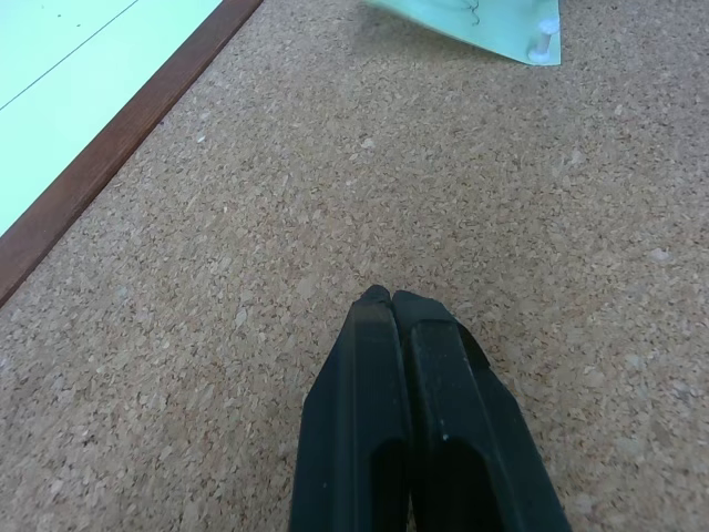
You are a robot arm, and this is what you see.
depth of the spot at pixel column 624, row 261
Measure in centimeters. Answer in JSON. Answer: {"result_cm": 10.3}
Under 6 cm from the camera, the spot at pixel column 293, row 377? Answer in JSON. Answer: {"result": false}
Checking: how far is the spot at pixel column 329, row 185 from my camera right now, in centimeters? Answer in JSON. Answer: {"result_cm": 12.8}
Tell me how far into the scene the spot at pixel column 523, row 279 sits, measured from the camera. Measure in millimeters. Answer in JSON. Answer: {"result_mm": 104}
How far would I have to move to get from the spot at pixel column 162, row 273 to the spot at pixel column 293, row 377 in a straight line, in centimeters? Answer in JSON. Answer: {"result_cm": 5.0}
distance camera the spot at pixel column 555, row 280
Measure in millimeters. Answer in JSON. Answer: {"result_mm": 103}
